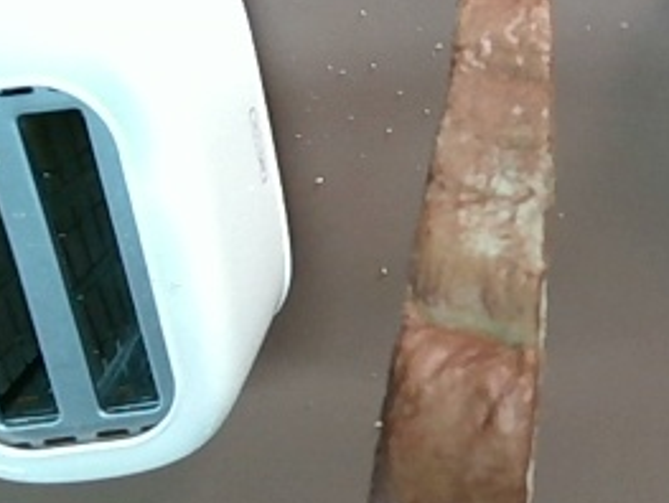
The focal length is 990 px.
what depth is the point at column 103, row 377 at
The camera sees the point at column 103, row 377 at a depth of 43.3 cm.
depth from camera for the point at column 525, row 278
From the lens, the point at column 525, row 278 is about 11.2 cm away.
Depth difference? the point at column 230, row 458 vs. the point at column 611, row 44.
Compared with the point at column 611, row 44, the point at column 230, row 458 is farther from the lens by 11.7 cm.
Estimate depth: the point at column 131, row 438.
In camera coordinates, the point at column 131, row 438 has a depth of 43.3 cm.
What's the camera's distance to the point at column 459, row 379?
By my estimate, the point at column 459, row 379 is 10.7 cm from the camera.
